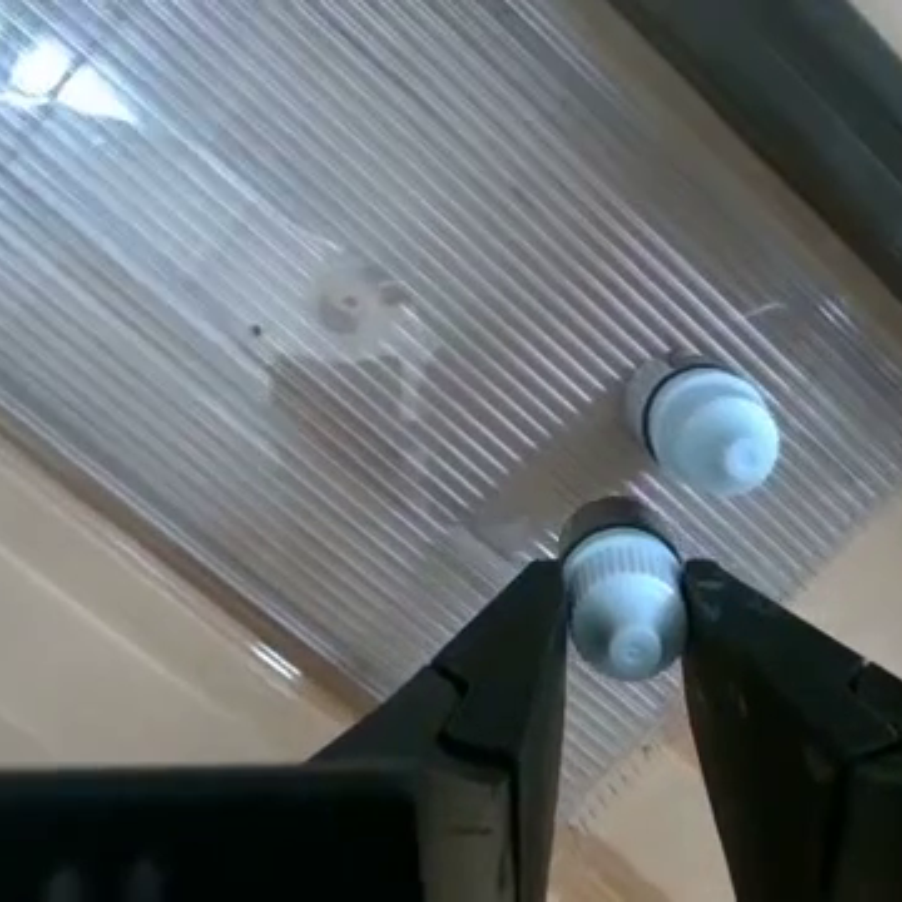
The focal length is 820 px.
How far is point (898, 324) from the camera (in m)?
0.153
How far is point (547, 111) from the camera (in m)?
0.143
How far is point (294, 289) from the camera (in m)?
0.149
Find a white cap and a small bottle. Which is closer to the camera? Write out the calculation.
White cap: at (620, 567), depth ≈ 9.9 cm
Small bottle: at (692, 439), depth ≈ 13.3 cm
Compare the depths: 9.9 < 13.3
Closer: white cap
